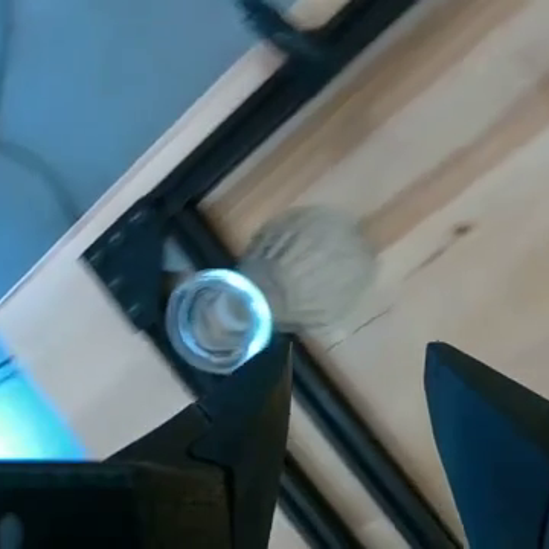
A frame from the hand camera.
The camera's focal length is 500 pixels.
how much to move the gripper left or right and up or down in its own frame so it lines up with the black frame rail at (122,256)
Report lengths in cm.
Left 13.1 cm / down 3.4 cm
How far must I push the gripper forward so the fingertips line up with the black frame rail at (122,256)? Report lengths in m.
0.189 m
